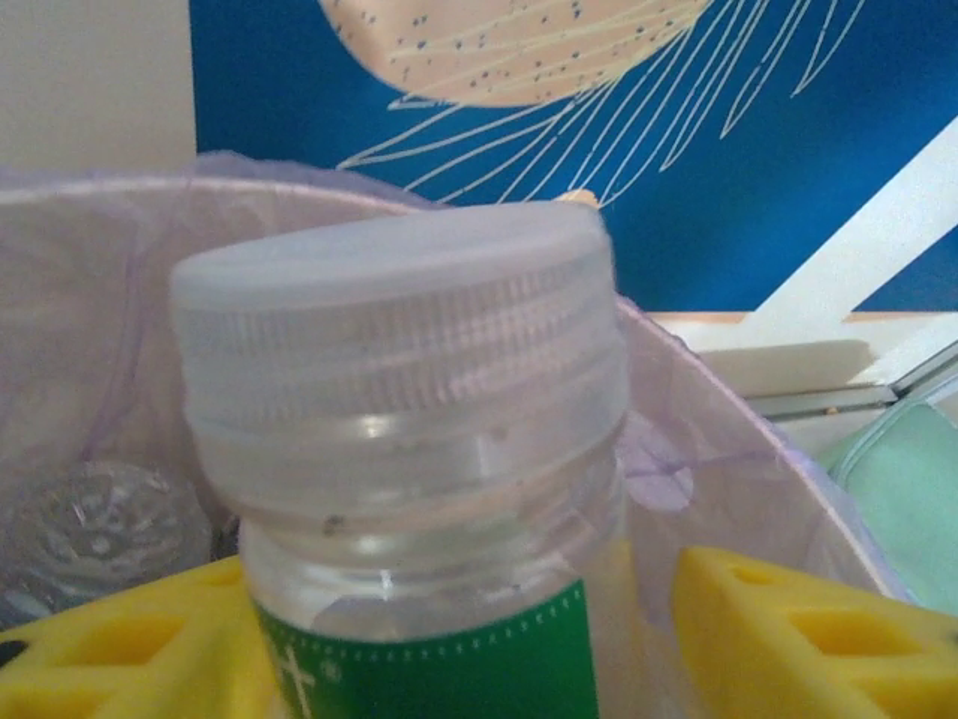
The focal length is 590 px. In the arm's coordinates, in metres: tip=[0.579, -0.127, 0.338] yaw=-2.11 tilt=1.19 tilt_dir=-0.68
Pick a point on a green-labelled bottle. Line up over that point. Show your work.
Green-labelled bottle: pixel (404, 390)
Spot straight below the gripper: (489, 577)
Offset right in the picture ≈ -0.022 m
Offset up in the picture ≈ 0.004 m
Picture right, in the arm's axes = (cos(yaw), sin(yaw)) = (cos(-2.11), sin(-2.11)) = (-0.513, -0.858)
Picture up, in the arm's axes = (-sin(yaw), cos(yaw)) = (0.858, -0.513)
Move = offset right * picture right + offset up * picture up = -0.022 * (-0.513, -0.858) + 0.004 * (0.858, -0.513) = (0.015, 0.017) m
Goal = tip + move = (0.579, -0.127) + (0.015, 0.017) = (0.594, -0.110) m
Distance to move = sqrt(0.015^2 + 0.017^2) = 0.023 m
Already lined up (within 0.02 m)? 0.023 >= 0.02, so no
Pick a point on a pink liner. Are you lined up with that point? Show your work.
Pink liner: pixel (719, 450)
Spot straight below the gripper: (489, 577)
Offset right in the picture ≈ 0.073 m
Offset up in the picture ≈ 0.051 m
Picture right, in the arm's axes = (cos(yaw), sin(yaw)) = (cos(-2.11), sin(-2.11)) = (-0.513, -0.858)
Picture up, in the arm's axes = (-sin(yaw), cos(yaw)) = (0.858, -0.513)
Move = offset right * picture right + offset up * picture up = 0.073 * (-0.513, -0.858) + 0.051 * (0.858, -0.513) = (0.006, -0.089) m
Goal = tip + move = (0.579, -0.127) + (0.006, -0.089) = (0.585, -0.216) m
Distance to move = sqrt(0.006^2 + (-0.089)^2) = 0.089 m
Lined up (within 0.02 m)? 0.089 >= 0.02, so no
